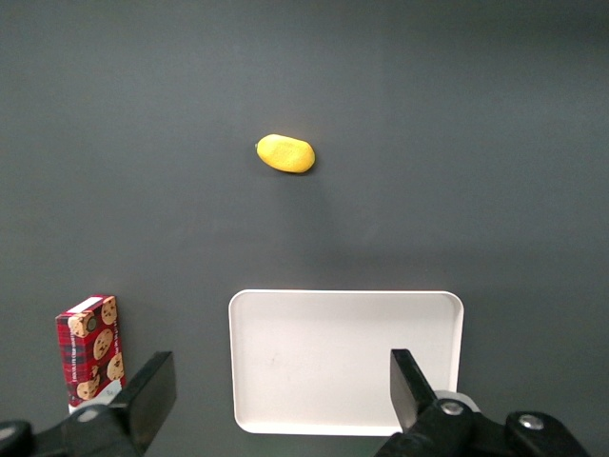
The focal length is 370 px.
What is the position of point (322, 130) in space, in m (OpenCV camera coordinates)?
(0.022, -0.153, 0.551)

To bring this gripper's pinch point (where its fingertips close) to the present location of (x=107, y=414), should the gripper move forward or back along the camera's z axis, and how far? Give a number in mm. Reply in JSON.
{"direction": "back", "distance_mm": 59}

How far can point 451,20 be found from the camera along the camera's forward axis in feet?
1.693

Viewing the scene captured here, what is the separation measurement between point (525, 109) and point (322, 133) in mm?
299

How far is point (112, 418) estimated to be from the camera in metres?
0.103

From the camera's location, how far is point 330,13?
520 mm

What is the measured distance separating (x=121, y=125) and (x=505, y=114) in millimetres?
576

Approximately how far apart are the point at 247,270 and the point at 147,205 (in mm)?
191

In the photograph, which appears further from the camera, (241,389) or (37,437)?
(241,389)

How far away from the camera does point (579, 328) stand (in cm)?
59.6

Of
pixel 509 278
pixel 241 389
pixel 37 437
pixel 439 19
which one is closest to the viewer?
pixel 37 437

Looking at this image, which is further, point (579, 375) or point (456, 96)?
point (579, 375)

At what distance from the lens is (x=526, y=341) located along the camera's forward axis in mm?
604

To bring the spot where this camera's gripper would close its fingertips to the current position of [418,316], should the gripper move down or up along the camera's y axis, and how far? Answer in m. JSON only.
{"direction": "down", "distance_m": 0.083}

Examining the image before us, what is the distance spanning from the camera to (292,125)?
1.809 feet

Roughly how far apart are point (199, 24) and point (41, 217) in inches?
15.57

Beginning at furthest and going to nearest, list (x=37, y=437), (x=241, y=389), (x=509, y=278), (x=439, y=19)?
(x=241, y=389) → (x=509, y=278) → (x=439, y=19) → (x=37, y=437)

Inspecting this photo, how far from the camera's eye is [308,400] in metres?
0.636

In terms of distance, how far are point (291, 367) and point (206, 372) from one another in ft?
0.491

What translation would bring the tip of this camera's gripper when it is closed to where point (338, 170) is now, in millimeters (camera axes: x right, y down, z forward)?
(59, -148, 398)

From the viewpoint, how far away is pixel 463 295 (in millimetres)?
592

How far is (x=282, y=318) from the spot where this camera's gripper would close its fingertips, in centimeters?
45.5

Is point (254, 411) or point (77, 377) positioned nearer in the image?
point (77, 377)

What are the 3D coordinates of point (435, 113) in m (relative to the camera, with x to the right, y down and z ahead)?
(0.188, -0.176, 0.541)

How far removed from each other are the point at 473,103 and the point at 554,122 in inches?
4.82

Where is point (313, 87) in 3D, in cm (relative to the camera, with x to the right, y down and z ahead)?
(0.9, -21.5, 54.0)

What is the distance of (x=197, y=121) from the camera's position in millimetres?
556
